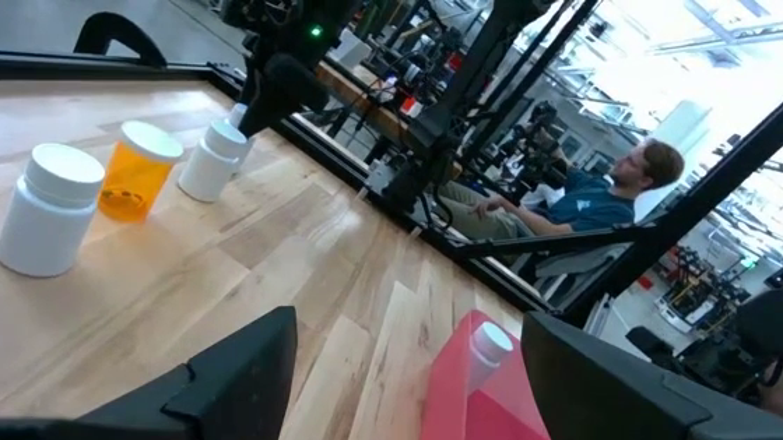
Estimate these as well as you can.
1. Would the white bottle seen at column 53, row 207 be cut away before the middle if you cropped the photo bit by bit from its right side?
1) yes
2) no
2) no
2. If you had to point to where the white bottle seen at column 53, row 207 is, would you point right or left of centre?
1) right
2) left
2) left
